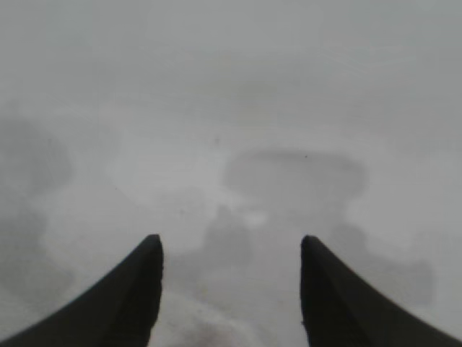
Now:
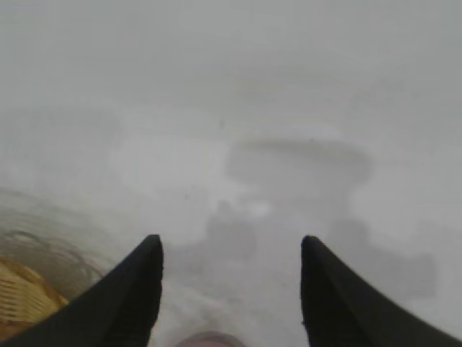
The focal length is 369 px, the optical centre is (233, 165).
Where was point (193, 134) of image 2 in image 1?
[189, 144]
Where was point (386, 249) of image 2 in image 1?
[383, 255]
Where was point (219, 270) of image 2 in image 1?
[218, 279]
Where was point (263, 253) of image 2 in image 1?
[261, 261]
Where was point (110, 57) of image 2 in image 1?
[107, 69]
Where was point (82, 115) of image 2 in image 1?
[80, 127]
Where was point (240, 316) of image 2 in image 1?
[239, 326]
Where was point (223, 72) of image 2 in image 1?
[219, 83]
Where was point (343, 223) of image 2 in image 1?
[340, 230]
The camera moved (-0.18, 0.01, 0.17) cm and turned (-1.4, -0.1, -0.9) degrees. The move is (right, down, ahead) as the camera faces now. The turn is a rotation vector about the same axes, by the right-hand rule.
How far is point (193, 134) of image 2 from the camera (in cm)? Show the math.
Match in image 1: (189, 144)
Lens distortion: small
Without the rotation = (189, 144) rotated by (1.4, 0.1, 0.9) degrees = (190, 134)
Parallax in x = 190 - 193 = -3 px, too small to triangulate
Estimated depth ≈ 23.7 cm
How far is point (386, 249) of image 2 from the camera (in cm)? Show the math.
Match in image 1: (383, 255)
Lens distortion: small
Without the rotation = (383, 255) rotated by (1.4, 0.1, 0.9) degrees = (382, 248)
Parallax in x = 382 - 386 = -4 px, too small to triangulate
Estimated depth ≈ 20.7 cm
